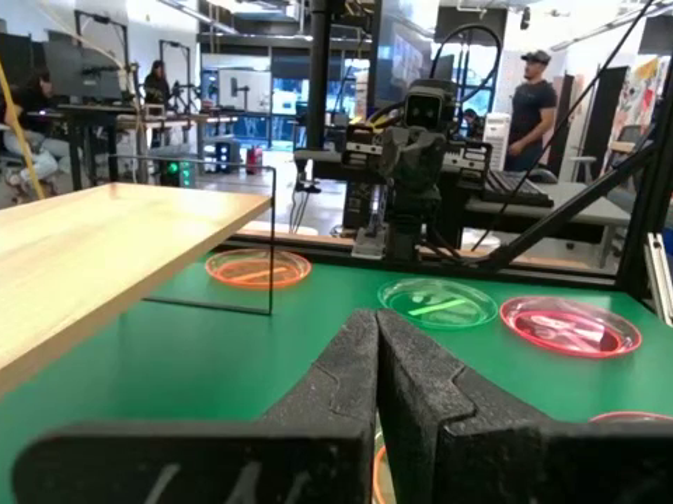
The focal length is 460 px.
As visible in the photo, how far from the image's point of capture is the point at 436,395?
64 millimetres

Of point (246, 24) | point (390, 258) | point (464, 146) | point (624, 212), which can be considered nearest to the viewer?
point (464, 146)

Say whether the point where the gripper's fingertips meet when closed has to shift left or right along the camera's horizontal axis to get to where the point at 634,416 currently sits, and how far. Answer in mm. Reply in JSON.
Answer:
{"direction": "right", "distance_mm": 257}

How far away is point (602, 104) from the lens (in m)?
4.55

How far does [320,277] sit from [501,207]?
1.657ft

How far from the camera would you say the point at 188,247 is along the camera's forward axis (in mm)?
325

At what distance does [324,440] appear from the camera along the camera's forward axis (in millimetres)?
34

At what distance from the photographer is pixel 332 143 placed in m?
1.17

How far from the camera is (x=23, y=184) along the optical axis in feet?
11.73

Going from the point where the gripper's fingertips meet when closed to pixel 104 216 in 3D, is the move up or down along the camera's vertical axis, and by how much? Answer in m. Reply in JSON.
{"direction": "up", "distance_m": 0.051}

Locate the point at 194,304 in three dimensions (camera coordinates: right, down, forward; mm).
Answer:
(-180, 67, 572)

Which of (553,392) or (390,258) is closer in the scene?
(553,392)

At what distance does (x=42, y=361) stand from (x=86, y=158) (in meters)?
4.09

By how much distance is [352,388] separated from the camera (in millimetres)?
67

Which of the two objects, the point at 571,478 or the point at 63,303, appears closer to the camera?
the point at 571,478

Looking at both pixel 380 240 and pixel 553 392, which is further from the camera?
pixel 380 240

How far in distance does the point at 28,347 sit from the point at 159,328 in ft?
1.10

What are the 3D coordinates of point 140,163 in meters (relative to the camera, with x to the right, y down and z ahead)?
(-1.668, -0.758, 3.852)

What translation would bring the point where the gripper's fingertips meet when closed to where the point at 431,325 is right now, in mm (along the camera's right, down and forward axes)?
(106, 70, 444)

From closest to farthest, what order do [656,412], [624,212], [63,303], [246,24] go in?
[63,303], [656,412], [624,212], [246,24]

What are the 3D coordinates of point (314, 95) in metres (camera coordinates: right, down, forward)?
(-0.054, -0.386, 1.125)

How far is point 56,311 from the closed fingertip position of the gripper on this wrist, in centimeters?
18.2

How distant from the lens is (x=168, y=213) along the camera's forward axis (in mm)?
409

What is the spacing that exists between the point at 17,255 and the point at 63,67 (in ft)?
13.03

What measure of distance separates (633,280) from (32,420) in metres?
0.79

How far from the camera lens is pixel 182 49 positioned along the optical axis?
4.54 metres

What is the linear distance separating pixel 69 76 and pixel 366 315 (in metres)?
4.23
